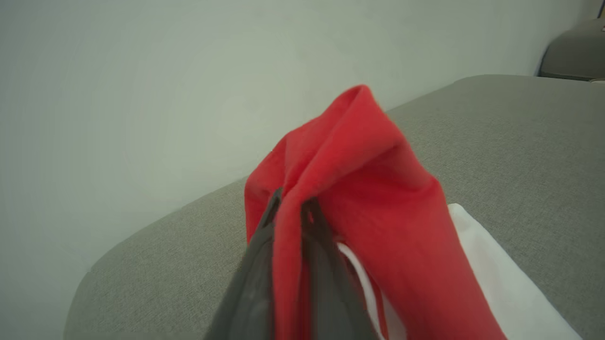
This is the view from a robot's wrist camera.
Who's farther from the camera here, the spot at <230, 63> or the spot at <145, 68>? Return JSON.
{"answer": "spot at <230, 63>"}
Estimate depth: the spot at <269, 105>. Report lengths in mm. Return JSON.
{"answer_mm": 394}
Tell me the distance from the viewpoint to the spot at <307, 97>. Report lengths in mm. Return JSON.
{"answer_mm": 420}
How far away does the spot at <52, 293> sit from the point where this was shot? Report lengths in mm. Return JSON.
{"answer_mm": 359}
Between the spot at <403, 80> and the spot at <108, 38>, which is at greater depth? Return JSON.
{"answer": "spot at <403, 80>"}
